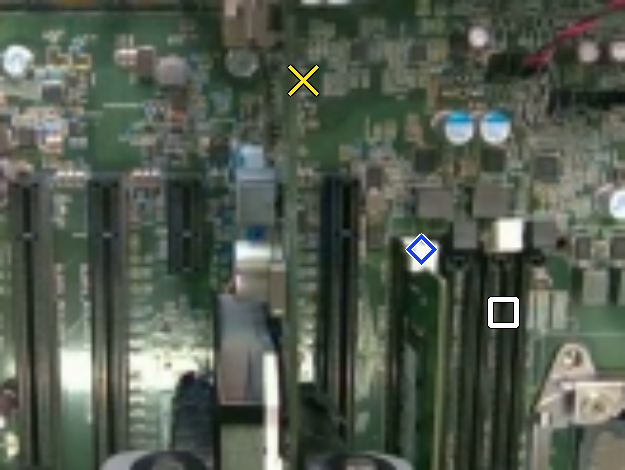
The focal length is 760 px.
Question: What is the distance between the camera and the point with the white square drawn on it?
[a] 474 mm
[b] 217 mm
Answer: [b] 217 mm

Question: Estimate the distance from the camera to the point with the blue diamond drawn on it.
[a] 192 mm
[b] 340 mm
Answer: [a] 192 mm

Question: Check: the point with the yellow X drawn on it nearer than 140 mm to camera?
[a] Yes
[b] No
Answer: [b] No

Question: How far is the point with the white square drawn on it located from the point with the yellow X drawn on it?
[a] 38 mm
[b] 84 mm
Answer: [b] 84 mm

